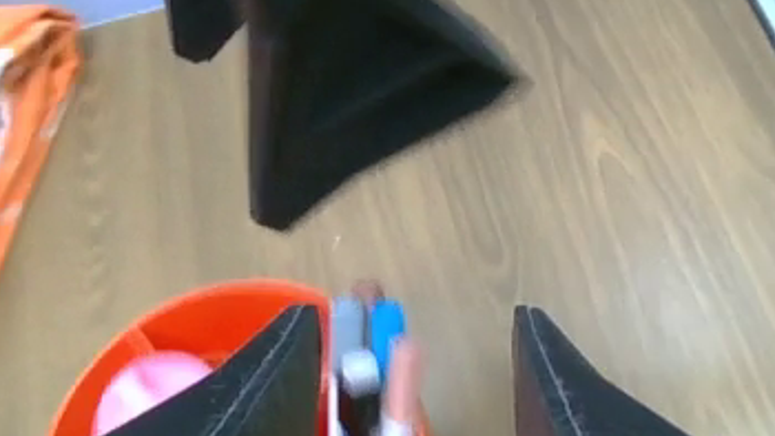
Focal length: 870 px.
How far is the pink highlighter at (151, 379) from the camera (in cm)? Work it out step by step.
Physical span ~ 3.3 cm
Endpoints: (96, 410), (191, 357)
Span in pixels = sqrt((191 - 96)**2 + (410 - 357)**2) = 109 px
Depth = focal length * physical span / span in pixels = 870 * 3.3 / 109 = 26.3 cm
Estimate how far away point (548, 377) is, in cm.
10.9
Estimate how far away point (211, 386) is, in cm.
10.5
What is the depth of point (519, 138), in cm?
49.4
